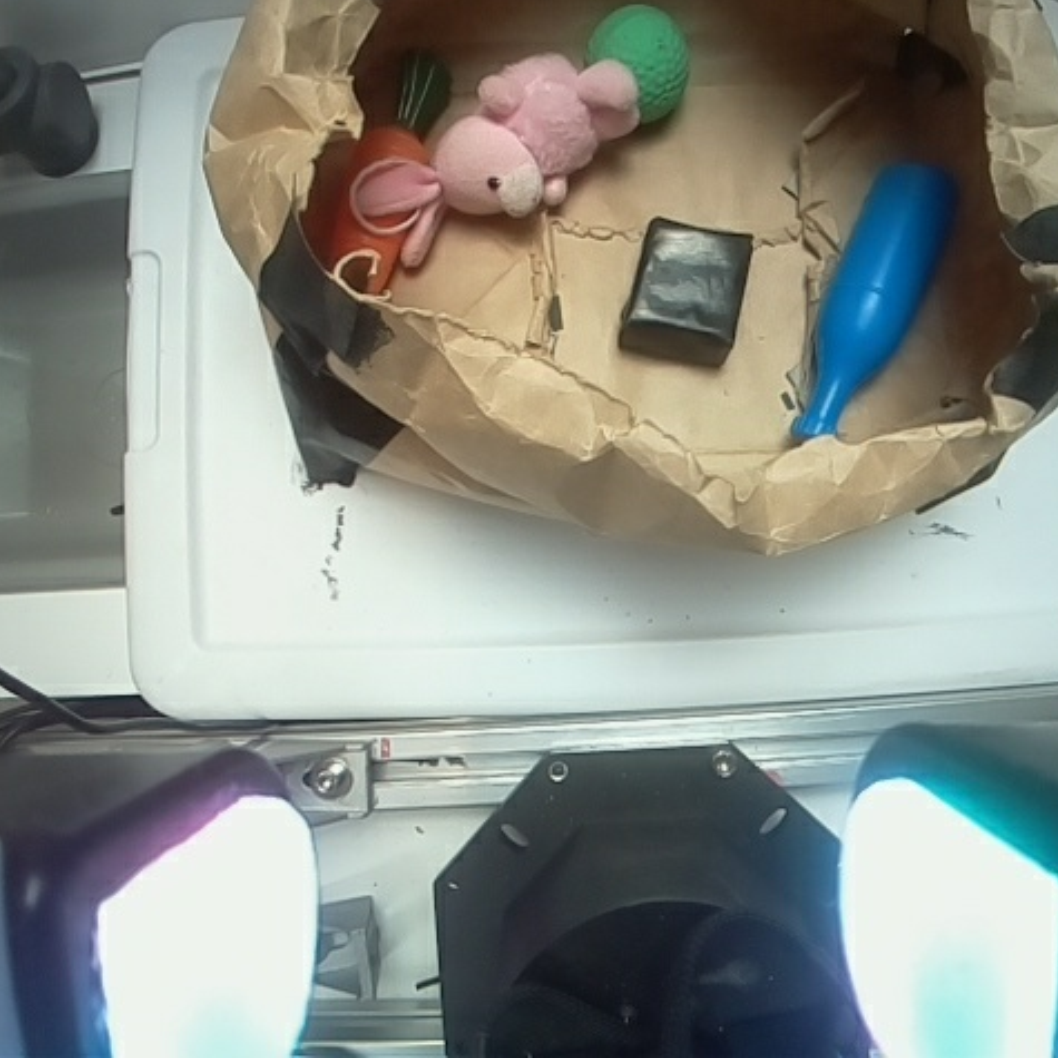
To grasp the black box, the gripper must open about 0.040 m.
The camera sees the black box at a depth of 0.268 m.
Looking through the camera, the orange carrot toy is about 0.267 m away.
